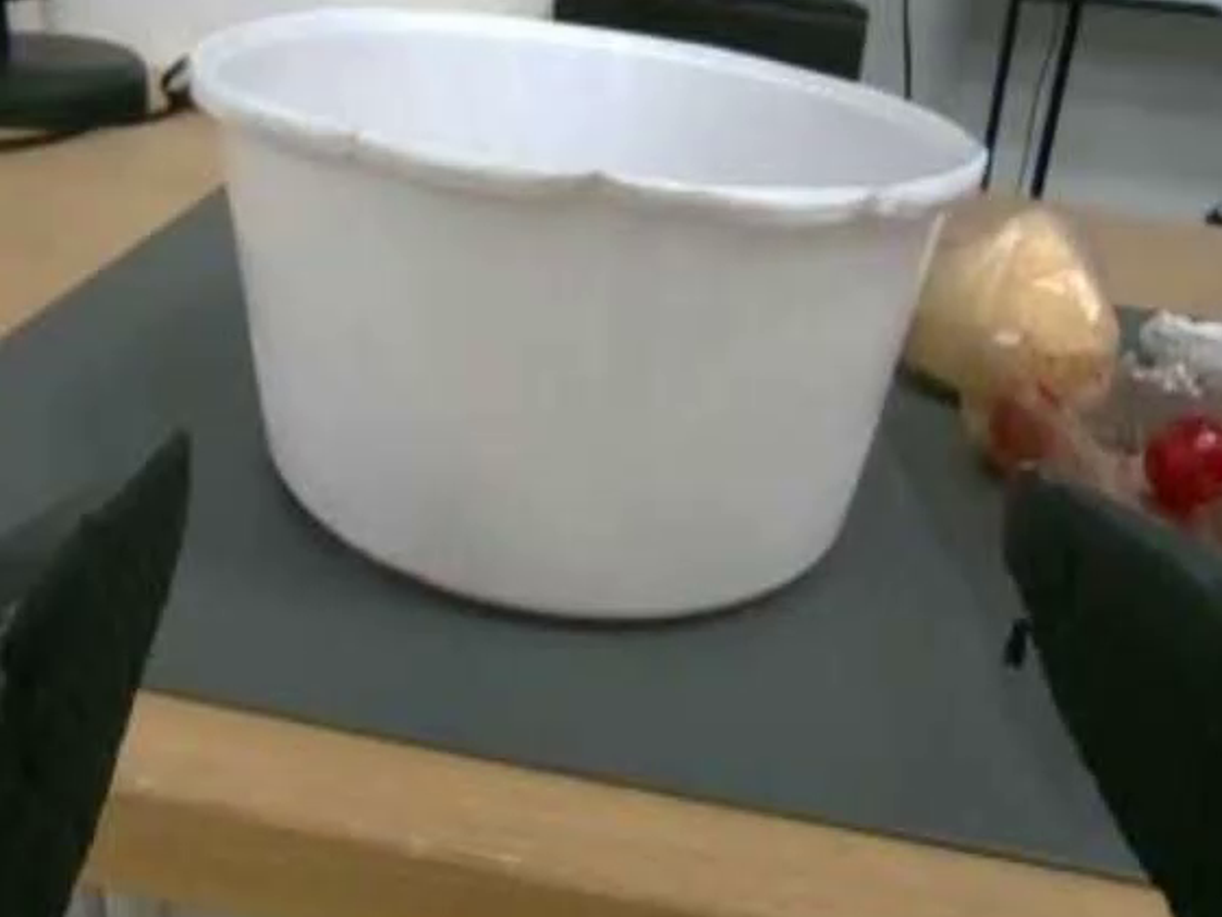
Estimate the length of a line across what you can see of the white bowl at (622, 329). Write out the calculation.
Actual size ≈ 17.9 cm
Opposite edges: (241, 265), (892, 375)
Apparent size = √((892 - 241)² + (375 - 265)²) = 660 px
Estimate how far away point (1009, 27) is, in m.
2.529
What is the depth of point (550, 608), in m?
0.284
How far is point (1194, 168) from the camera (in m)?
2.785
